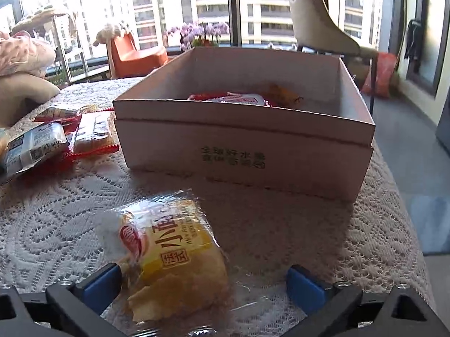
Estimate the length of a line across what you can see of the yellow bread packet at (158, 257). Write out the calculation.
True size ~ 4.4 cm
Opposite edges: (129, 270), (213, 235)
Apparent size = sqrt((213 - 129)**2 + (270 - 235)**2) = 91 px
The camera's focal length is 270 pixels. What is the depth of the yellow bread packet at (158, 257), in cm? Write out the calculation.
Depth = focal length * true size / apparent size = 270 * 4.4 / 91 = 13.1 cm
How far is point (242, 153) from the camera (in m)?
0.20
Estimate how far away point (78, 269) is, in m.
0.17
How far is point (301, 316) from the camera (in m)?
0.14
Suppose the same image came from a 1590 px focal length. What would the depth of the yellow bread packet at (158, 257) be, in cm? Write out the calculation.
Depth = focal length * true size / apparent size = 1590 * 4.4 / 91 = 76.9 cm
